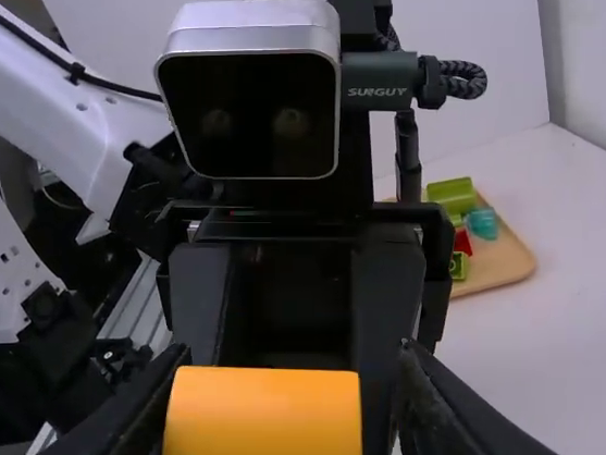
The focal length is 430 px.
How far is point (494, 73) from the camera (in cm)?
74.6
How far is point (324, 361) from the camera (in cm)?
14.5
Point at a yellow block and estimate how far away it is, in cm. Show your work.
Position in the image: (231, 416)
Edge pixels: (167, 415), (359, 415)
Size in the image = 359 - 167 = 192 px
Real size ≈ 3.2 cm
Distance from the camera = focal length × real size / size in the image = 430 × 3.2 / 192 = 7.2 cm
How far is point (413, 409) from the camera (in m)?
0.08
